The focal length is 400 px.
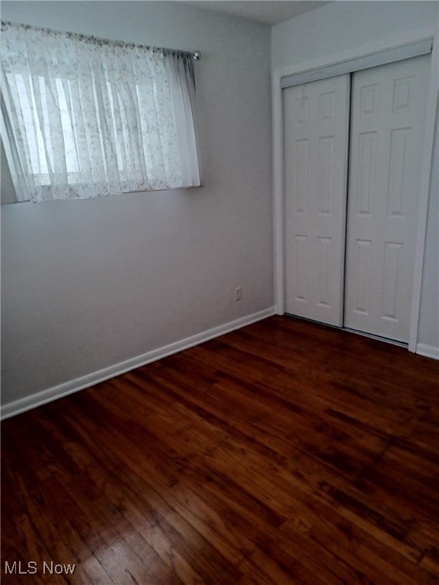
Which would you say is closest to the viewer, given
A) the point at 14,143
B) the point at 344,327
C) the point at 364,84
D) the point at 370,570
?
the point at 370,570

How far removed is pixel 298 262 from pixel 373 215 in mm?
825

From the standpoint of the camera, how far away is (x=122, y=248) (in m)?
2.76

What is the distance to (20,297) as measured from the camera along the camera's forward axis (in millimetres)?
2369

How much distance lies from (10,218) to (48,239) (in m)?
0.24

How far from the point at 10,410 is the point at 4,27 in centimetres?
212

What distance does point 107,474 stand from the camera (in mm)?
1939

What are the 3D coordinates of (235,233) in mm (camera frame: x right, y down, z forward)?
(141, -509, 3432)

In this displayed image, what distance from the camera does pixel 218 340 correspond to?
11.1 ft

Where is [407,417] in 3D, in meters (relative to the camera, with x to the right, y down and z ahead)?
(1.05, 0.70, 2.22)

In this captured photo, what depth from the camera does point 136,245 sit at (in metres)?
2.82

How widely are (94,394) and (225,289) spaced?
1395mm

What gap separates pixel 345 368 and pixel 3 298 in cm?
225

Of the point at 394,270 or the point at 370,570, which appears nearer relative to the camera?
the point at 370,570

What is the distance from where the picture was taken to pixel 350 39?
9.22 feet

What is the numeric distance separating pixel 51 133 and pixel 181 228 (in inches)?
44.2

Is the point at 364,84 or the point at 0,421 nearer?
the point at 0,421

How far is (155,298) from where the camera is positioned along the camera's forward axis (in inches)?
119

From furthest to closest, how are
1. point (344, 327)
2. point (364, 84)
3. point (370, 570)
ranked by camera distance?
1. point (344, 327)
2. point (364, 84)
3. point (370, 570)

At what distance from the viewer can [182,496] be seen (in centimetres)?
178

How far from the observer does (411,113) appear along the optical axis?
8.75 ft

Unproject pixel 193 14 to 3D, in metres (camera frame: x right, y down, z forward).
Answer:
(-0.19, -1.96, 2.80)
